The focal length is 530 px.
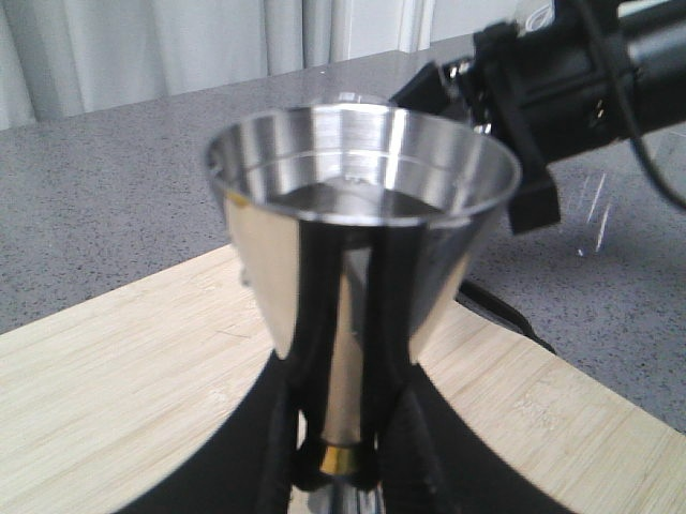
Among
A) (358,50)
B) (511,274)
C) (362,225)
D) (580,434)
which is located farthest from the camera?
(358,50)

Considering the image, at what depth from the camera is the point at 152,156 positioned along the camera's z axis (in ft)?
1.642

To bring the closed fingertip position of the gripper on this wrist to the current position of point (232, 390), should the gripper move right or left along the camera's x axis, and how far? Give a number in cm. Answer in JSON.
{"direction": "left", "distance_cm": 5.4}

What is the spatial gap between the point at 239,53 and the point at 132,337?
1.608 ft

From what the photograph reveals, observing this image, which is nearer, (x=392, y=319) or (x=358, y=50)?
(x=392, y=319)

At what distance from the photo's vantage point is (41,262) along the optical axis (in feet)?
1.173

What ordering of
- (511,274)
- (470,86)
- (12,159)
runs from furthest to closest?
(12,159)
(511,274)
(470,86)

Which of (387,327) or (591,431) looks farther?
(591,431)

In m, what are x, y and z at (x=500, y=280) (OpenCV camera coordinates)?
(0.110, 0.031, 0.371)

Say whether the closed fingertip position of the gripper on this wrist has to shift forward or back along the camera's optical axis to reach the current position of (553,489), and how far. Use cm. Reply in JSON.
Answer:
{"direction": "forward", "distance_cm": 10.9}

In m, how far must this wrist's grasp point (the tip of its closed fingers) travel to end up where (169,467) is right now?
0.145

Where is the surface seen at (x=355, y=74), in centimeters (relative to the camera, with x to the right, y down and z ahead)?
(1.7, -23.0, 75.4)

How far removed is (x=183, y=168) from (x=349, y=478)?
0.433 meters

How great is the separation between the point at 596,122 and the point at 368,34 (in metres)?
0.648

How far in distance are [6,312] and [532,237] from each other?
366mm

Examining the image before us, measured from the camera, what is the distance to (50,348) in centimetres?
27.1

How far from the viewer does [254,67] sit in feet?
2.300

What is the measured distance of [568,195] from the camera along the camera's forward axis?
481 millimetres

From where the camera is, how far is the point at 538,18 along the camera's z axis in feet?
3.365

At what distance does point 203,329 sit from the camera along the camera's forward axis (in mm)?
291

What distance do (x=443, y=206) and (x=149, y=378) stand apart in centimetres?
21.4

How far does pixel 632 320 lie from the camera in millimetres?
344

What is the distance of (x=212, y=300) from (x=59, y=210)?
185 mm

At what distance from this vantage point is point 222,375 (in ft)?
0.867

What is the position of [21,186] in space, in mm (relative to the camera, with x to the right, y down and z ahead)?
(-265, -40, 439)

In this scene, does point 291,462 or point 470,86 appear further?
point 470,86

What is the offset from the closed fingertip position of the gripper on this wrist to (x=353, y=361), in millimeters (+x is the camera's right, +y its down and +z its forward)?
(2, -15, -42)
